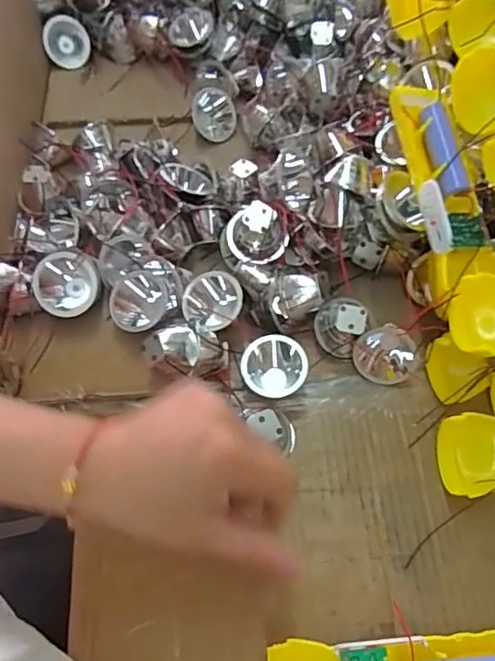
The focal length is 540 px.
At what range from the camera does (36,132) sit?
487 millimetres

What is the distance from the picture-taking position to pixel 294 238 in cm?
40.9

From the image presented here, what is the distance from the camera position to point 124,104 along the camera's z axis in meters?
0.568

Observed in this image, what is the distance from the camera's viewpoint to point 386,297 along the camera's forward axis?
42.8cm

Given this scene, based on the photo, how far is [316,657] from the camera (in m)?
0.259

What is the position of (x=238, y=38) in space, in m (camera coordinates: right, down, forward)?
(-0.005, -0.267, 0.566)

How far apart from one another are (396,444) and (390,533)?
6.2cm

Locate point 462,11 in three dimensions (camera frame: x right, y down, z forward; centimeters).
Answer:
(14.3, -20.3, 38.7)

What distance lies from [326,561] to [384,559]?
0.116 feet

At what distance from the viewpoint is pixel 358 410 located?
14.52 inches

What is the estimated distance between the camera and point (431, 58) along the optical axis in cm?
42.3

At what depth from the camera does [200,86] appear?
0.539 metres

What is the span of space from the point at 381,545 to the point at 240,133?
1.291 ft

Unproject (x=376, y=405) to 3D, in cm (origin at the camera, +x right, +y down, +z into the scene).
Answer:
(9.2, 5.6, 37.1)

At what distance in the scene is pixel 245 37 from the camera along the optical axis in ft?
1.836

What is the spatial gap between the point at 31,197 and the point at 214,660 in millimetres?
376
